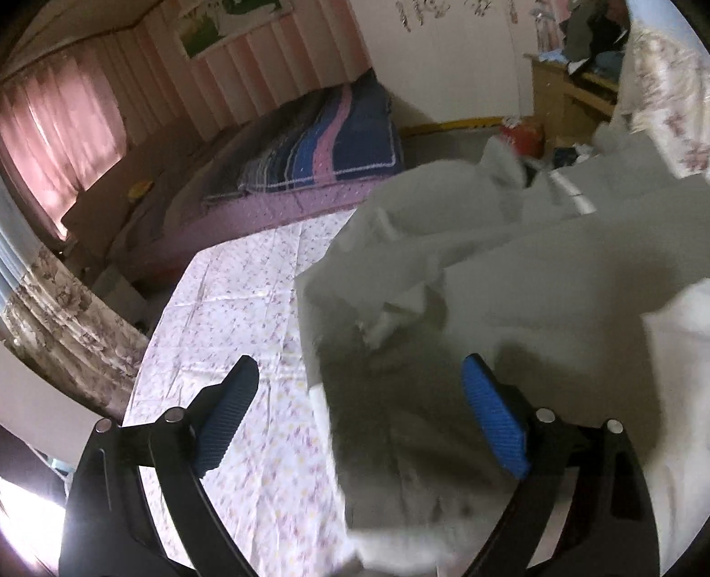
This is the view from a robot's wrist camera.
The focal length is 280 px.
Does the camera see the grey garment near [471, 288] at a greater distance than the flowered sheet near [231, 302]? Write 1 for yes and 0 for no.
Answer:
0
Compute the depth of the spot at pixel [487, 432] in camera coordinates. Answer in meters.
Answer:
Maybe 0.077 m.
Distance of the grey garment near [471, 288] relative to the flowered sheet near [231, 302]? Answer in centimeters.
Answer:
Around 23.7 cm, point to point.
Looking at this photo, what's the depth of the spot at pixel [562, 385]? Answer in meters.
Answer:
It's roughly 0.098 m from the lens.
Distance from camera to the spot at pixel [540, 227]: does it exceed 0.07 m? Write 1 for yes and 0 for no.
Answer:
1
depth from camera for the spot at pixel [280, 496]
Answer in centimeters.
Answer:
The depth is 14.3 cm.
